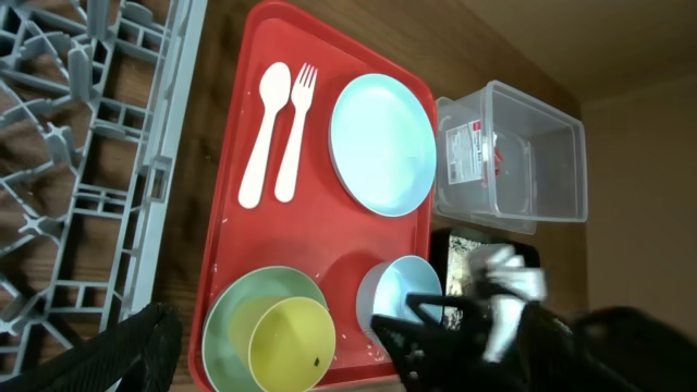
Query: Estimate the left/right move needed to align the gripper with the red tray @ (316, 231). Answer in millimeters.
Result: 37 millimeters to the left
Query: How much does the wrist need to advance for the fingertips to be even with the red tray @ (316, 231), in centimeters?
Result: 26.7 centimeters
